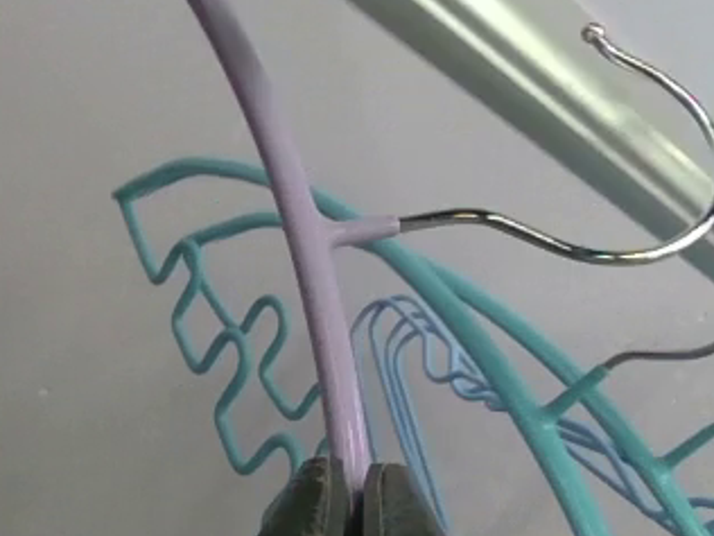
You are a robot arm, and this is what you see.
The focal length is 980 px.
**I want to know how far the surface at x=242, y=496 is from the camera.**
23.6 inches.

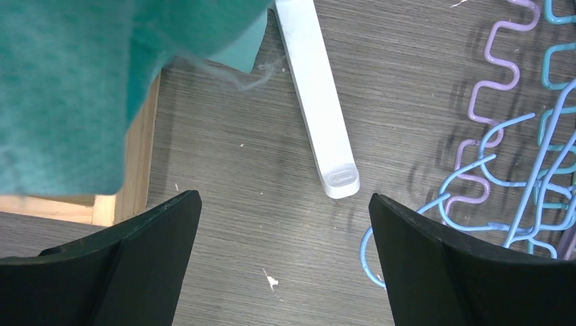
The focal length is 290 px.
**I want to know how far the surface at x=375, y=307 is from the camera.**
10.7 inches.

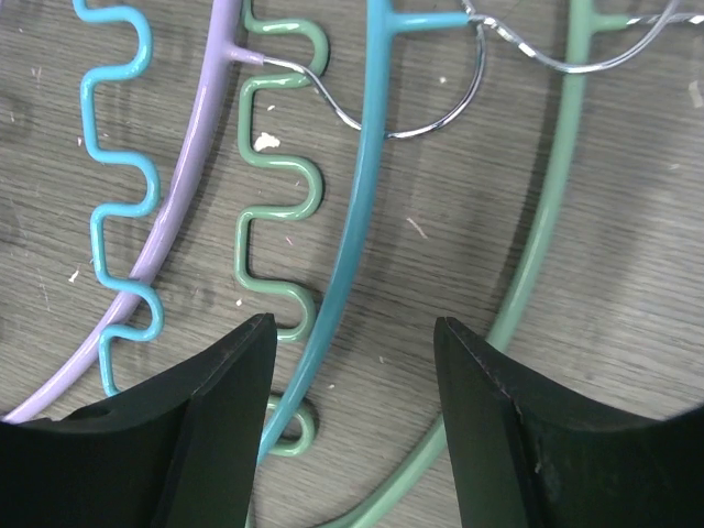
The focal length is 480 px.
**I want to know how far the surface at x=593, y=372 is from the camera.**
6.4 inches.

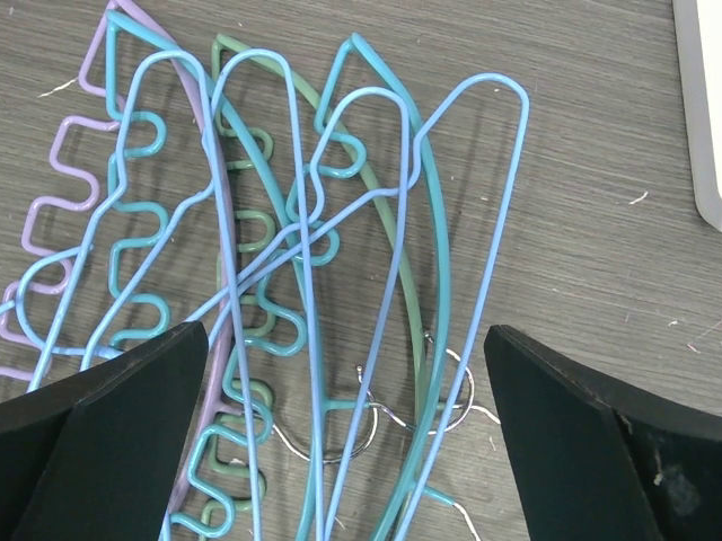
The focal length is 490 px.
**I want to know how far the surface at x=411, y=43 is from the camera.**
11.2 inches.

